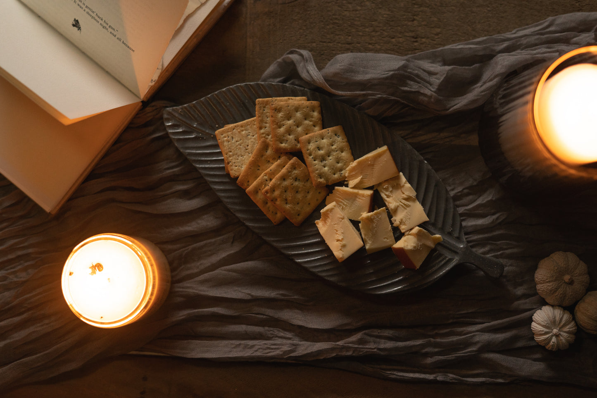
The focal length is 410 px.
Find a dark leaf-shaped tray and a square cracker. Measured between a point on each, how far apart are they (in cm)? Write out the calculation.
Dark leaf-shaped tray: at (307, 236), depth ≈ 40.4 cm
Square cracker: at (264, 183), depth ≈ 40.1 cm
Gap in the image plane ≈ 6.6 cm
Depth gap = 40.4 − 40.1 = 0.3 cm
Total distance = √(gap in the image plane² + depth gap²) = √(6.6² + 0.3²) = 6.6 cm
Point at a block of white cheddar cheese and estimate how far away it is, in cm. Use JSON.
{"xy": [338, 232], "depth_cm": 38.6}
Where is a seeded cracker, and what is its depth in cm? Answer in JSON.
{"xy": [294, 191], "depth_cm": 39.7}
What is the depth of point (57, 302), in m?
0.436
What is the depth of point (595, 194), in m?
0.398
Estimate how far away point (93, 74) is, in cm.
39.5
